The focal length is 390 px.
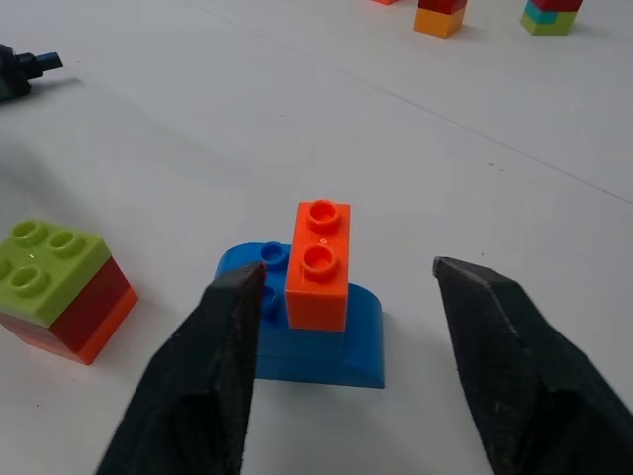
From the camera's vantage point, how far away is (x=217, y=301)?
8.2 centimetres

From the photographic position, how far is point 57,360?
0.141 meters

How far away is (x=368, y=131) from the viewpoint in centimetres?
23.6

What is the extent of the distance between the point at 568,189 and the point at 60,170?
0.274 metres

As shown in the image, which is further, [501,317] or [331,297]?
[331,297]

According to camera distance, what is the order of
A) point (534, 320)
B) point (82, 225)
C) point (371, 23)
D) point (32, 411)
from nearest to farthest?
1. point (534, 320)
2. point (32, 411)
3. point (82, 225)
4. point (371, 23)

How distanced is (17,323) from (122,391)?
0.041 metres

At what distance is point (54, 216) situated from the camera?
0.619ft

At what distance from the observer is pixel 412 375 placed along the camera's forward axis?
0.445 ft

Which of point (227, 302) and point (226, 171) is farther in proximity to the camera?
point (226, 171)

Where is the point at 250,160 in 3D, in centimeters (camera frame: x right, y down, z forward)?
(-3.5, -4.3, 21.6)

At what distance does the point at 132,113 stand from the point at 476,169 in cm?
21.5

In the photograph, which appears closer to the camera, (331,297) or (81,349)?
(331,297)

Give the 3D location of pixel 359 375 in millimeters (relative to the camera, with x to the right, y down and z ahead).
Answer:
(15, 45, 127)

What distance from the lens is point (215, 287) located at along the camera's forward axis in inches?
3.48

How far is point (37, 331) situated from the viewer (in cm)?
12.5

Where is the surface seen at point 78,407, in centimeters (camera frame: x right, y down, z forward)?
(-7.9, 5.7, 13.0)

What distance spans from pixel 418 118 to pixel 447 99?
0.034 meters

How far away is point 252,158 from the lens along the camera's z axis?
21.7 cm

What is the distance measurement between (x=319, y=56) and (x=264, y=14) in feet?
0.343

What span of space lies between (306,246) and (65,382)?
4.08 inches

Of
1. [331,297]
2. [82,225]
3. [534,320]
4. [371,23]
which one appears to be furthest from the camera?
[371,23]

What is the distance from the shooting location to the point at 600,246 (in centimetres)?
17.7
